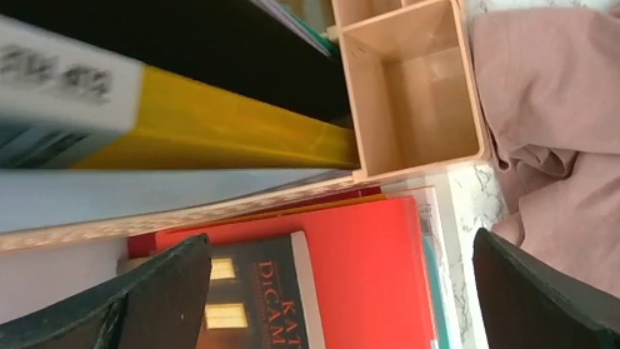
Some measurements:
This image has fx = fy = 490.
If the camera panned right, would the peach plastic compartment organiser seen at x=409, y=76's distance from the centre of the view grow? Answer: no
Would you be wrong to say the peach plastic compartment organiser seen at x=409, y=76 is in neither the centre nor the right of the picture? Answer: yes
